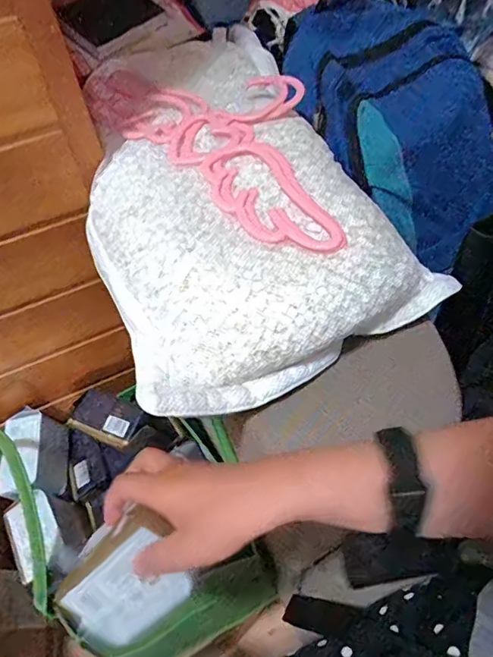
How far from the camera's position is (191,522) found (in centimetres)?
30.8

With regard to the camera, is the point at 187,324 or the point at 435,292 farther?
the point at 435,292

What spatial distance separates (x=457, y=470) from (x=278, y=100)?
42.5 centimetres

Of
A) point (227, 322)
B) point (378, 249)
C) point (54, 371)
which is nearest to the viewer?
point (227, 322)

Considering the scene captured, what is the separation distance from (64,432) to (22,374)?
4.92 inches

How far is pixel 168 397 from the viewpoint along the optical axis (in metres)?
0.355

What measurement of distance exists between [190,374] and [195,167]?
222 millimetres

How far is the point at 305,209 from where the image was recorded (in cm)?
44.2

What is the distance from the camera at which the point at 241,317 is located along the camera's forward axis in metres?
0.375

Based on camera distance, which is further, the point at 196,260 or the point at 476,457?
the point at 196,260

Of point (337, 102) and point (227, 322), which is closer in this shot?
point (227, 322)

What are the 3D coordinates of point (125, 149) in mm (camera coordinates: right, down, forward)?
(-132, -196, 526)

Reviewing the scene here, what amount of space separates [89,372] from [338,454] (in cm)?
52.6

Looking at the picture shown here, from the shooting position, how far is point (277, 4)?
70.5 cm

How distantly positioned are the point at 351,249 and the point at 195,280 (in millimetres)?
134

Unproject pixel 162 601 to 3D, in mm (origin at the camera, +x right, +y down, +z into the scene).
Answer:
(-58, 188, 332)

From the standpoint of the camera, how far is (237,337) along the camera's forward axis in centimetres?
37.7

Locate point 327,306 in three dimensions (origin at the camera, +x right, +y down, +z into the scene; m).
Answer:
(0.064, -0.017, 0.381)

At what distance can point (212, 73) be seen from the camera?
0.644m

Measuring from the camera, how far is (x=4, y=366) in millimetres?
696

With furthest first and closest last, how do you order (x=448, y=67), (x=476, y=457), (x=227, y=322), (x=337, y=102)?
(x=448, y=67) → (x=337, y=102) → (x=227, y=322) → (x=476, y=457)

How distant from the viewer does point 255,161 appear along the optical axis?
48.1cm

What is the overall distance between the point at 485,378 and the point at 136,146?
0.473 m
